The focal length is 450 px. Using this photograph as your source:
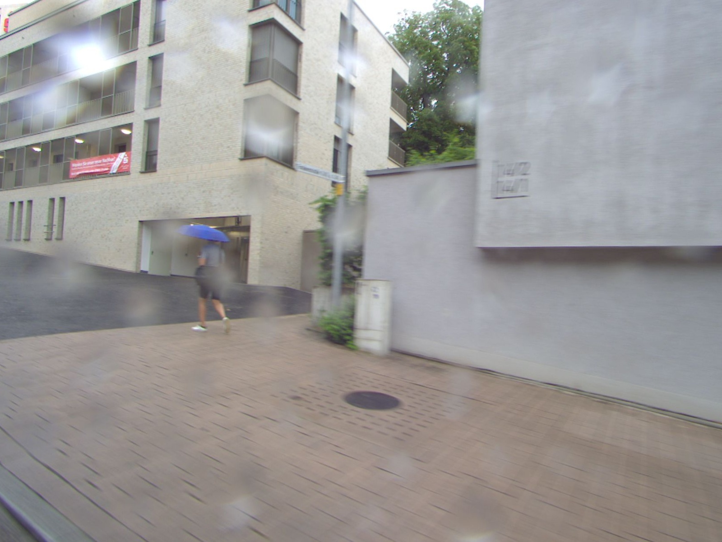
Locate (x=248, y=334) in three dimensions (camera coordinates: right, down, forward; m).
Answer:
(-1.96, 1.08, 7.90)

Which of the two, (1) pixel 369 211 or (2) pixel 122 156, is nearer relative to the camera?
(1) pixel 369 211

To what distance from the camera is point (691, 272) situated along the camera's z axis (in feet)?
18.2

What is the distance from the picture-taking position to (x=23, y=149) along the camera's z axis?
1057 inches

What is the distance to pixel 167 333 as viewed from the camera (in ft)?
25.3

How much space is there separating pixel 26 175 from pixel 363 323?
27503mm

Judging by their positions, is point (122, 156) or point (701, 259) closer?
point (701, 259)

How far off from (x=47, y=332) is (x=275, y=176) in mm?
11647

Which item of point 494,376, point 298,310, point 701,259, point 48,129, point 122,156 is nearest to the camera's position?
point 701,259

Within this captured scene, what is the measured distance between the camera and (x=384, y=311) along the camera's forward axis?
7331 millimetres

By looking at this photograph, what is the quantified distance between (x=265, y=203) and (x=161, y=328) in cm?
991

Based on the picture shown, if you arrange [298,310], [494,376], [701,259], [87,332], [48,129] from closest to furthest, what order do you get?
[701,259] < [494,376] < [87,332] < [298,310] < [48,129]

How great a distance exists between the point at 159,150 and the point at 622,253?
19.9 meters

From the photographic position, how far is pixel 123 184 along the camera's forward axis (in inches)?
859

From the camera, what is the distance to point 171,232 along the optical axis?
22.4 meters

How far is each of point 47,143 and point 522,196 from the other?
27.9 meters

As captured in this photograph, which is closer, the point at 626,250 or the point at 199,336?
the point at 626,250

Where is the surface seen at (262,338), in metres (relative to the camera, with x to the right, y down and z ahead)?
(-1.66, 1.11, 7.62)

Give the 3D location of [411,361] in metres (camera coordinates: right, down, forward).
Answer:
(0.82, 1.42, 7.21)

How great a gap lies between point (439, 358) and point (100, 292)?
963 centimetres

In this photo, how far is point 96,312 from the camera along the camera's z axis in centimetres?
936

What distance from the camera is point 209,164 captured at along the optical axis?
18.9m

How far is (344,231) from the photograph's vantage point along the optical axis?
860 centimetres
